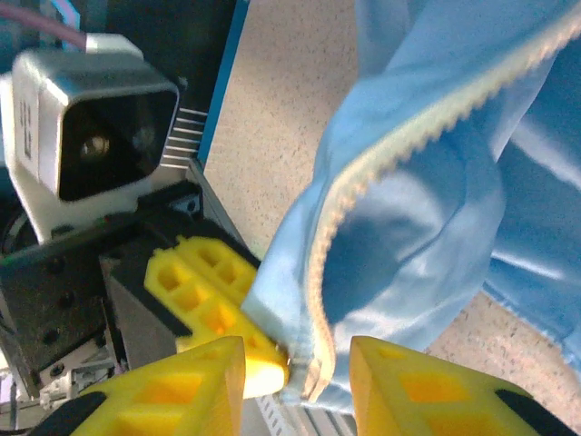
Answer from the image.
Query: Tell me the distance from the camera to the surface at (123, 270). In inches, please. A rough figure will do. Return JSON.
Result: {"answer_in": 5}
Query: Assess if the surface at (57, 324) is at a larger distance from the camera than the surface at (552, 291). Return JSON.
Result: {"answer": false}
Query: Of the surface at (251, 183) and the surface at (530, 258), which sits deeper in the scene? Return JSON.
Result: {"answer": "surface at (251, 183)"}
